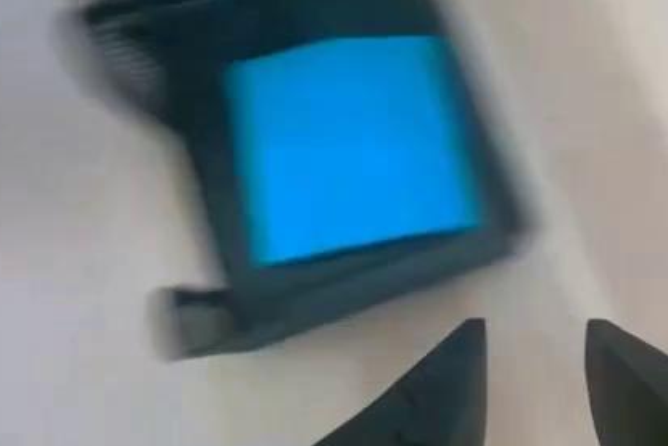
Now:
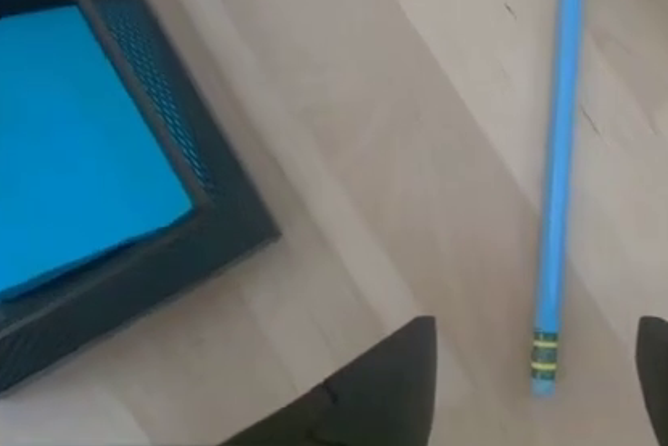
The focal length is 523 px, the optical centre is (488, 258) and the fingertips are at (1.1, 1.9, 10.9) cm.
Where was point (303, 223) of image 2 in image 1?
[537, 244]
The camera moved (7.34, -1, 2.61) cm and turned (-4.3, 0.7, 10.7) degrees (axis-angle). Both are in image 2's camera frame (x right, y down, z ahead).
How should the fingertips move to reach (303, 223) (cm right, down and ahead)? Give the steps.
Match in image 1: (537, 244)
Lens distortion: small
Without the rotation = (537, 244) rotated by (4.3, -0.7, -10.7) degrees = (524, 197)
Shift in x = 524 - 303 = 221 px
Pixels from centre = 524 - 488 = 36 px
Depth = (focal length × move right - pixels from centre × move ahead) / shift = (523 × 7.34 - 36 × 2.61) / 221 = (3838.82 - 93.96) / 221 = 3744.86 / 221 = 16.9 cm
Right of the camera = (x - centre x) × depth / focal length = (303 - 488) × 16.9 / 523 = -6.0 cm
Down from the camera = (y - centre y) × depth / focal length = (223 - 258) × 16.9 / 523 = -1.1 cm
From the fingertips = (right, down, depth) - fingertips = (-6.0, -1.1, 16.9) - (1.1, 1.9, 10.9) = (-7.1, -3.0, 6.0) cm
Is that point where the fingertips would close? no
